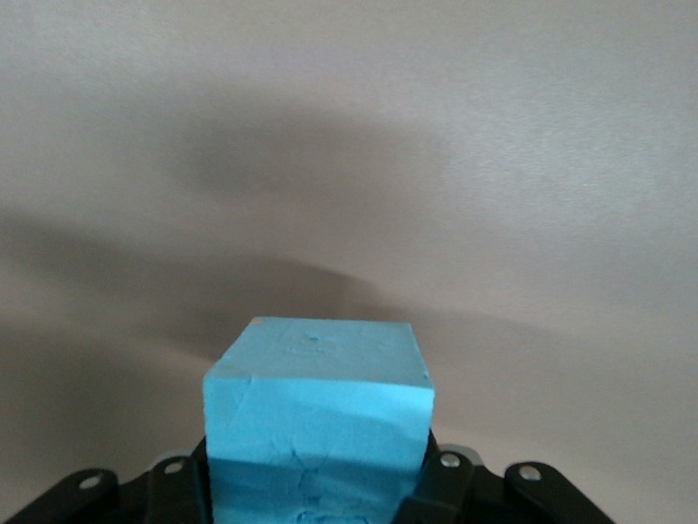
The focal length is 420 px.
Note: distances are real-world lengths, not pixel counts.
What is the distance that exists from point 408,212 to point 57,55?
0.184 meters

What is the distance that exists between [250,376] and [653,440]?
0.237 m

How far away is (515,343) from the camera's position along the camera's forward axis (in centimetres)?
22.1

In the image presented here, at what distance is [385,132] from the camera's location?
0.197m

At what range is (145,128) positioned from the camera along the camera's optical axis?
206 mm

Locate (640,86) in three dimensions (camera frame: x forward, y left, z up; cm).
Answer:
(18.2, -12.6, 7.7)

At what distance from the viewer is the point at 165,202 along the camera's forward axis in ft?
0.706

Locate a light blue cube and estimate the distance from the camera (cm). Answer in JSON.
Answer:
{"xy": [316, 415], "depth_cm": 10.9}

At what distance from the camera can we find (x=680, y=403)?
22.2cm

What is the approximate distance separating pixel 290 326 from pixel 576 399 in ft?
0.565

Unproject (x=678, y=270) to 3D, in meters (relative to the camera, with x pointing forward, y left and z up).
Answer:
(0.203, -0.159, -0.003)

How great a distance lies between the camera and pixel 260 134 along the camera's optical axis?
0.663ft

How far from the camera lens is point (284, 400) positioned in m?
0.108

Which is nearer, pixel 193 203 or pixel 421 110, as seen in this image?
pixel 421 110

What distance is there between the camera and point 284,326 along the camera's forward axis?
0.471ft

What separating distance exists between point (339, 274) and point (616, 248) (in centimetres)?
13.6

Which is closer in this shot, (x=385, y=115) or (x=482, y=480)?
(x=482, y=480)
